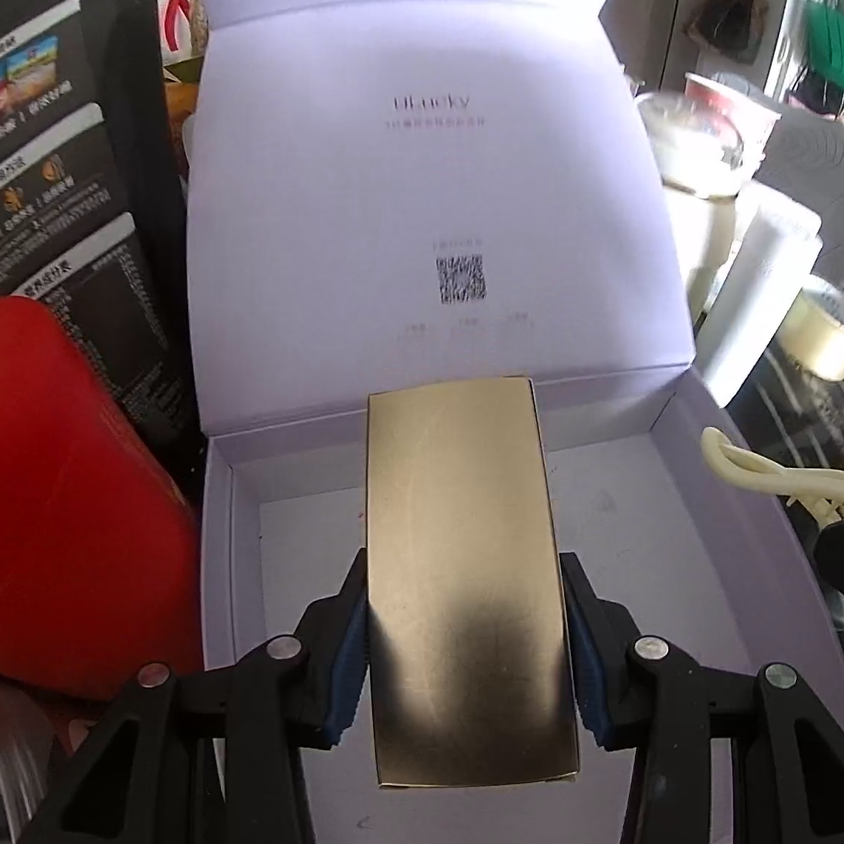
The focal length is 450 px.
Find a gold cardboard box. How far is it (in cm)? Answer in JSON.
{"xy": [470, 668], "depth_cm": 8.7}
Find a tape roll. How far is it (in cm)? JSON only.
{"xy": [823, 331], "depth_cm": 27.4}
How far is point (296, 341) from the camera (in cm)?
16.3
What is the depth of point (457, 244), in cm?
17.0
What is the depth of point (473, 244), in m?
0.172
